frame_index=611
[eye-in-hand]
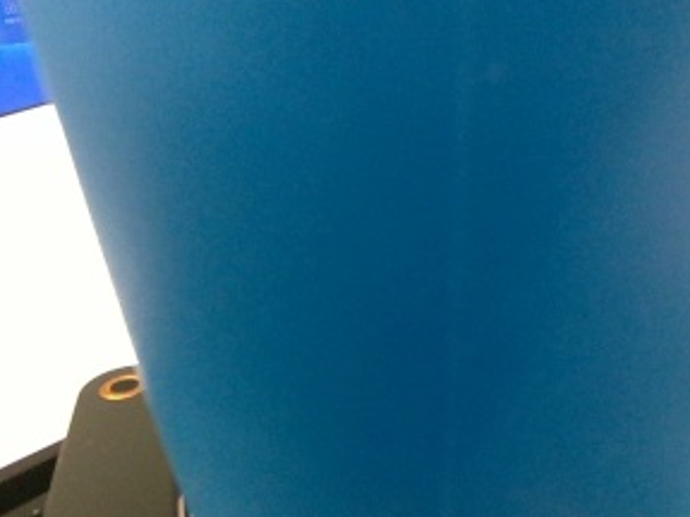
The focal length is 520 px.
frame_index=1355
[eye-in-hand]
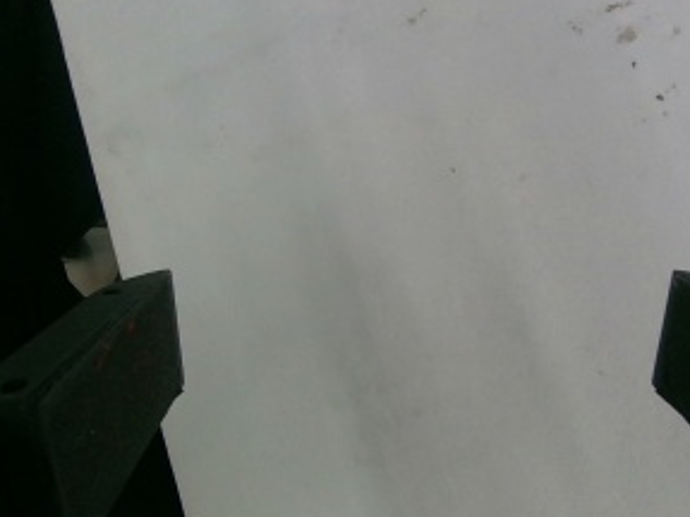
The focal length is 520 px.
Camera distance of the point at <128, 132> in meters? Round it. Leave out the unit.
0.19
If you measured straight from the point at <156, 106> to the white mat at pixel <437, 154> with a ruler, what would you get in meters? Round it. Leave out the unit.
0.10
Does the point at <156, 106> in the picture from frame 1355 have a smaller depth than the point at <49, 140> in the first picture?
yes
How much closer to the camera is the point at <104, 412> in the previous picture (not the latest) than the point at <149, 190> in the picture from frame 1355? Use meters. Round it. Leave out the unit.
0.10
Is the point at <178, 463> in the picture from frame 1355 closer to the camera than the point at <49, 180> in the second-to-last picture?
yes
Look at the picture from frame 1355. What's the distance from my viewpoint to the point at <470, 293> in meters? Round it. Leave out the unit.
0.16
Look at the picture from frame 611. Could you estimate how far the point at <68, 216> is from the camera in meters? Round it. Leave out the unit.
0.24
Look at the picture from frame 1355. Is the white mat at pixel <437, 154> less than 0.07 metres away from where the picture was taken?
no
